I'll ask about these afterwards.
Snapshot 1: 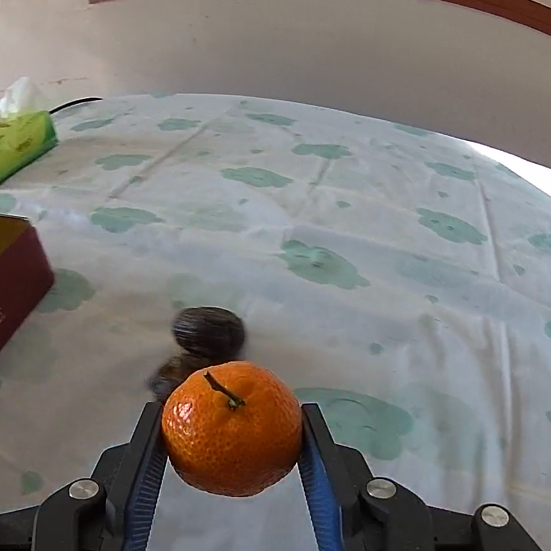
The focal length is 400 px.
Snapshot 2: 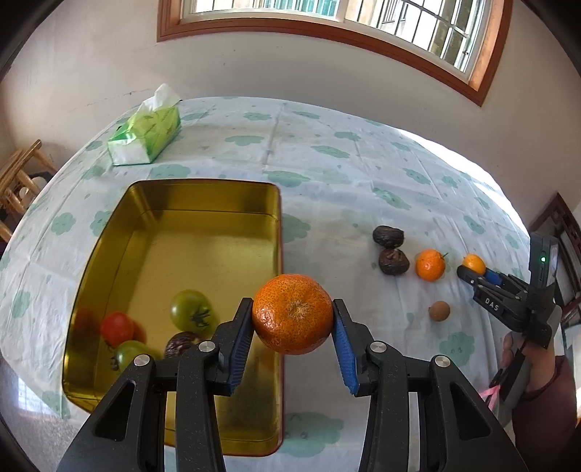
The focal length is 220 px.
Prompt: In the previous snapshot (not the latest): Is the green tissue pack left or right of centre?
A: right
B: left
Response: B: left

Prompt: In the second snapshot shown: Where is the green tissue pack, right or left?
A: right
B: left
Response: B: left

